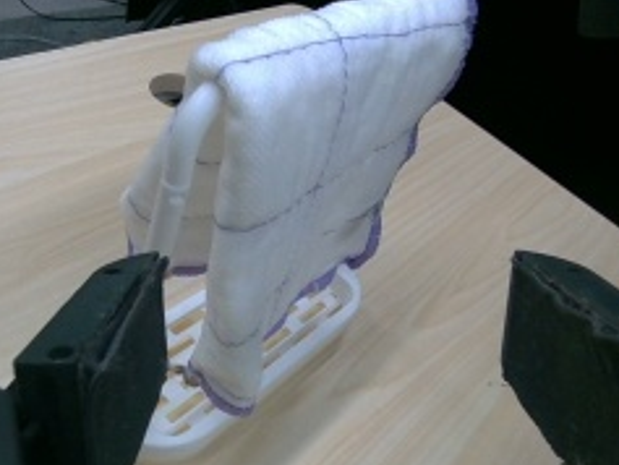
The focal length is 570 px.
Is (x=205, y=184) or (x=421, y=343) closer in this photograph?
(x=205, y=184)

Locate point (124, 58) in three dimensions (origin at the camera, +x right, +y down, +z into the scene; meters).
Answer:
(-0.151, -0.141, 0.459)

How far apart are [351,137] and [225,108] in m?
0.06

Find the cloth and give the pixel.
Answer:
(327, 131)

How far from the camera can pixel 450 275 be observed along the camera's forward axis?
406 mm

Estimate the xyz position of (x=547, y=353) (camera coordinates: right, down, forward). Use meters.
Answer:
(0.036, 0.019, 0.087)

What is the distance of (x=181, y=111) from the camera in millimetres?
131

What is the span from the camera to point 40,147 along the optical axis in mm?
363

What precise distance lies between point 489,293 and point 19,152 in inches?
12.98

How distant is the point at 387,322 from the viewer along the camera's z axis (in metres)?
0.36

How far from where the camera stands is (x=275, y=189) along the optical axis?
0.490 ft

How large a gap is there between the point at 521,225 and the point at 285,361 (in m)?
0.28

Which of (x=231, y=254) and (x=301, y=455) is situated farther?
(x=301, y=455)

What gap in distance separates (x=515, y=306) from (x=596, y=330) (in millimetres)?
21

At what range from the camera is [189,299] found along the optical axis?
302 millimetres

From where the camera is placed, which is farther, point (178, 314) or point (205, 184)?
point (178, 314)

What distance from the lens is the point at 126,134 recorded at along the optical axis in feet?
1.30

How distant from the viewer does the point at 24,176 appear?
34.1cm
